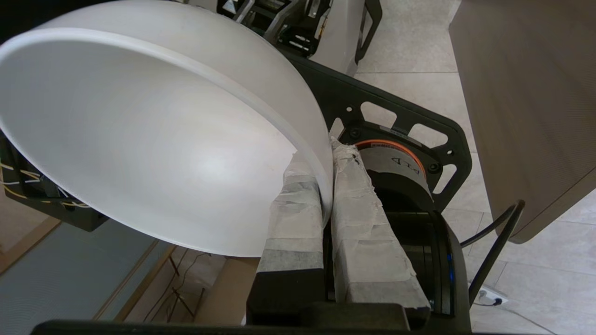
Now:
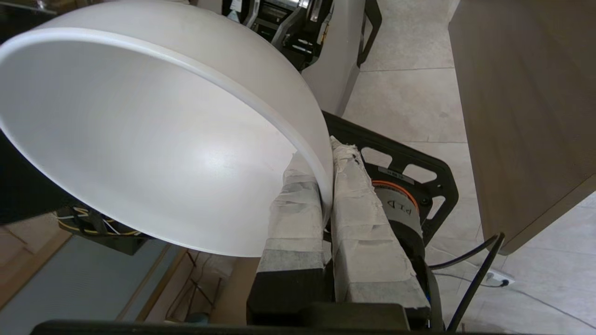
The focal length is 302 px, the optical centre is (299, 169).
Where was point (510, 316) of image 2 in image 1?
out of view
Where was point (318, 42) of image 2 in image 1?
[316, 36]
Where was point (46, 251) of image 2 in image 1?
[16, 249]
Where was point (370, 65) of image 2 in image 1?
[367, 67]
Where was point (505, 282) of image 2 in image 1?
[499, 300]
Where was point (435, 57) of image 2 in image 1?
[434, 61]
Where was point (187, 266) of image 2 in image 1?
[169, 273]
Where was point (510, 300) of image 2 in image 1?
[502, 321]
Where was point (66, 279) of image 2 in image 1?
[35, 281]
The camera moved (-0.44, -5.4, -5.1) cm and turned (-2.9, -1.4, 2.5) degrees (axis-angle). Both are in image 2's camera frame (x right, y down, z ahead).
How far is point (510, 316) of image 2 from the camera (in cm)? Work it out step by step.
In image 1: out of view, so can't triangulate
Depth by eye: about 201.1 cm
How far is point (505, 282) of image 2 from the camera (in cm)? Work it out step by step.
In image 1: (499, 300)
Lens distortion: small
Corrected for the turn = (499, 300) rotated by (2.9, 1.4, -2.5) degrees = (511, 275)
Parallax in y = 275 - 282 = -7 px, too small to triangulate
Depth by eye: about 179.4 cm
